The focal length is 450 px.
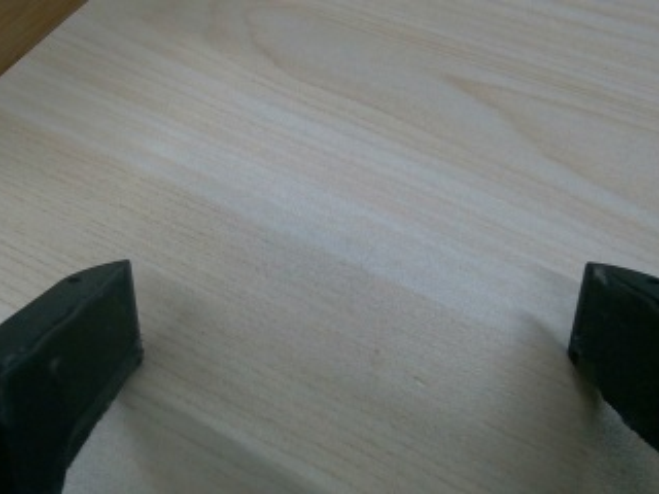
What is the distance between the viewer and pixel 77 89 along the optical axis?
130 millimetres

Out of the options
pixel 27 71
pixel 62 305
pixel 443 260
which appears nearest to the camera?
pixel 62 305

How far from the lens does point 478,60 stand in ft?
0.454

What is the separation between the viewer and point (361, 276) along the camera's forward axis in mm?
105

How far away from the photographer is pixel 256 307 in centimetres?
10.1

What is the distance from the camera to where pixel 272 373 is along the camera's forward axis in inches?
3.71

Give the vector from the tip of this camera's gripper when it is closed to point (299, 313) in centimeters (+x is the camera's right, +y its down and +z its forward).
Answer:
(-1.2, 0.9, -1.2)

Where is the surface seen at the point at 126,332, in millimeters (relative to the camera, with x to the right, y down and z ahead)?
(-35, 15, 75)

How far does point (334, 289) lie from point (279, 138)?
47 mm

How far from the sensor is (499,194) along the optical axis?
0.116 metres

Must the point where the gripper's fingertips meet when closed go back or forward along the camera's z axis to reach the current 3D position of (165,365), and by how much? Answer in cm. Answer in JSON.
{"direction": "back", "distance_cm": 1.8}

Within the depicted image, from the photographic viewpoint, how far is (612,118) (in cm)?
12.9

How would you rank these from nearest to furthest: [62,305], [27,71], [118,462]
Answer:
[62,305]
[118,462]
[27,71]

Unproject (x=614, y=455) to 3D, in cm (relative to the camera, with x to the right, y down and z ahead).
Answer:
(5.6, 4.1, 8.9)

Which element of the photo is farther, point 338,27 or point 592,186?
point 338,27

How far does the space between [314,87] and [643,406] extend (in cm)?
10.9

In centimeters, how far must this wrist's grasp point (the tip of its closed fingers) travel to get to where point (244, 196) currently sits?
3.3

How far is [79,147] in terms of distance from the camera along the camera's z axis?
0.120 m

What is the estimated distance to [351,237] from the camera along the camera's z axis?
0.360ft

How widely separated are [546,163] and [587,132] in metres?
0.018

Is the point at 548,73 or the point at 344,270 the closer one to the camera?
the point at 344,270

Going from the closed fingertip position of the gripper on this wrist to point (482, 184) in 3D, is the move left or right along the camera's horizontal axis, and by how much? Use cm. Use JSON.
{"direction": "right", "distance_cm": 3.5}

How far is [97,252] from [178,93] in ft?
0.176

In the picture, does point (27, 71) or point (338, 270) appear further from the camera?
point (27, 71)

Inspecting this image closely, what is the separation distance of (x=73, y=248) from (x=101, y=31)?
0.262 ft

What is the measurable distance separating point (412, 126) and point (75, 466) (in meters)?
0.113

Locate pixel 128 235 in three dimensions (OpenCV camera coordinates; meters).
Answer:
(-0.049, -0.003, 0.108)
